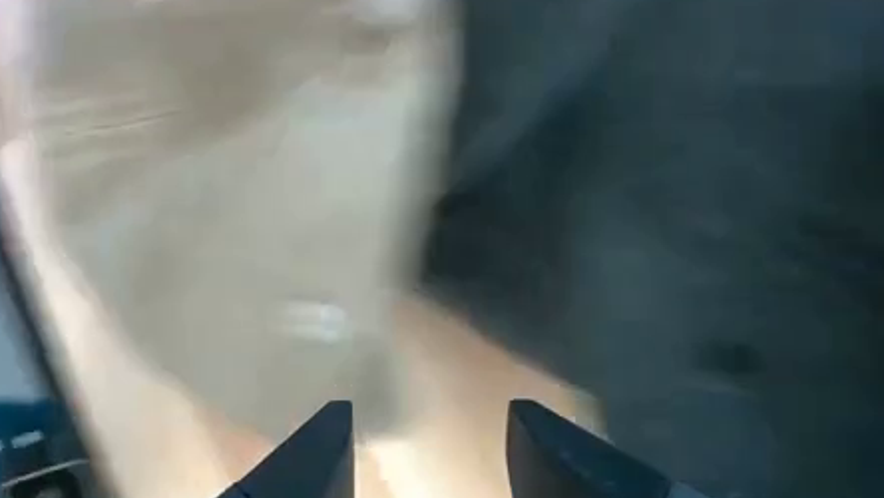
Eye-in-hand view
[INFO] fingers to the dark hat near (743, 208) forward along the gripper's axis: 4.1 inches
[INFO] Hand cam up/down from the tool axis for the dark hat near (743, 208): up
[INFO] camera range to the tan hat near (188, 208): 11.2 inches
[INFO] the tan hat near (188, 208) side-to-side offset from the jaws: 3.8 inches to the left
